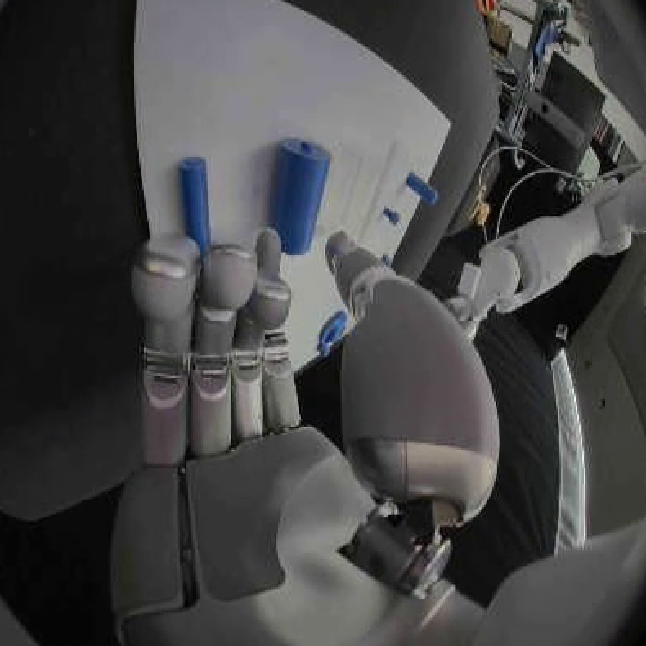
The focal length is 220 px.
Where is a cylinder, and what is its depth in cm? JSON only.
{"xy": [298, 195], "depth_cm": 12.8}
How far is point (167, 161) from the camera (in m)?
0.093
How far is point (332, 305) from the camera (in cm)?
32.9
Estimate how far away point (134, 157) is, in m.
0.084
